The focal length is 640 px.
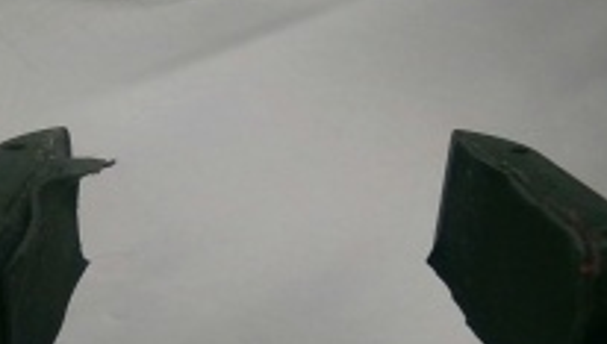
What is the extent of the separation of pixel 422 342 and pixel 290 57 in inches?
5.19

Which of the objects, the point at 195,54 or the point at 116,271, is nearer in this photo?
the point at 116,271

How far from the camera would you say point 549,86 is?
287 millimetres

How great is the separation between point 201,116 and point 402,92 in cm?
8.3

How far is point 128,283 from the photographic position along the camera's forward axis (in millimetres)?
183

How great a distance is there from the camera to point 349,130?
0.246 meters

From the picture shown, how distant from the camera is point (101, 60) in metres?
0.247

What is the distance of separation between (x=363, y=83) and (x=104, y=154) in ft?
0.359

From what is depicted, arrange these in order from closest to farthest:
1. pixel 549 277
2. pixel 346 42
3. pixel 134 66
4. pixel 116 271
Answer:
pixel 549 277
pixel 116 271
pixel 134 66
pixel 346 42

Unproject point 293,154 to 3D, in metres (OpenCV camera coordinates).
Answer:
(-0.004, -0.006, 0.232)

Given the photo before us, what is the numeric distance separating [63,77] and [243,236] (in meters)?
0.097

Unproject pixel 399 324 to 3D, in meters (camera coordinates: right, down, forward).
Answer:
(0.028, 0.046, 0.192)

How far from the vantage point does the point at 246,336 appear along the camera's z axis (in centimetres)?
17.9

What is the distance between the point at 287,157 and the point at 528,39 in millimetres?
144

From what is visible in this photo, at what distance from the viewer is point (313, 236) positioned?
20.8 centimetres

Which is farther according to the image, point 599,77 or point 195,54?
point 599,77

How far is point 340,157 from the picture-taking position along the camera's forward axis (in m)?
0.235

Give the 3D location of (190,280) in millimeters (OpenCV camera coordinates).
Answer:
(-34, 33, 188)

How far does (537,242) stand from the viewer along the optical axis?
86 millimetres

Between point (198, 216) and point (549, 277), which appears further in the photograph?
point (198, 216)

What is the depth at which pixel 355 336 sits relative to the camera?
0.186 metres

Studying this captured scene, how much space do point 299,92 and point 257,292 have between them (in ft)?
0.311

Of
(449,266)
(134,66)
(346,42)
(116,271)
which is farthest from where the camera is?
(346,42)
